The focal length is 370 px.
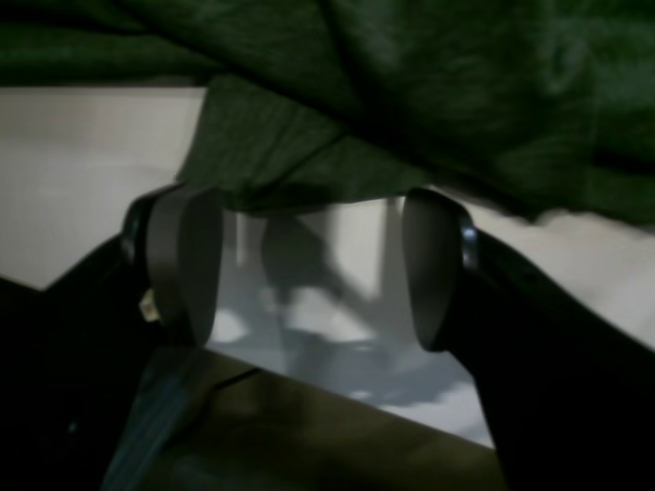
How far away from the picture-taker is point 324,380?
0.163 m

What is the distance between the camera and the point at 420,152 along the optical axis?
0.423 ft

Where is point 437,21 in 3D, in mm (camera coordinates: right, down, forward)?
(33, -67, 113)

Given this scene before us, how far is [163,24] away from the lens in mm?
115

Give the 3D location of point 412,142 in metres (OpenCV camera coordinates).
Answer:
(0.028, -0.034, 0.126)

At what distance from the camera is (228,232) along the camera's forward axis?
0.143 meters

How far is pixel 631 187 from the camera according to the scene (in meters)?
0.128

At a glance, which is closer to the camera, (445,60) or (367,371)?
(445,60)

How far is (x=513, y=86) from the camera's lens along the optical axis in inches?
4.56

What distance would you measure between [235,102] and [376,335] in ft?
0.341

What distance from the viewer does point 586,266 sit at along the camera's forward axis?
0.465 feet

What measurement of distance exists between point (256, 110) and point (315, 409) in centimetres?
12.9

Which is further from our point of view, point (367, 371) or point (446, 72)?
point (367, 371)

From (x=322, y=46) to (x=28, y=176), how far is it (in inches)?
4.79

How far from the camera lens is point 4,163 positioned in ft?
0.451

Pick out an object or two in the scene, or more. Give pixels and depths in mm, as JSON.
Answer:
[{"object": "t-shirt", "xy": [417, 88], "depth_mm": 116}]

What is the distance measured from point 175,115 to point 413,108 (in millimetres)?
81
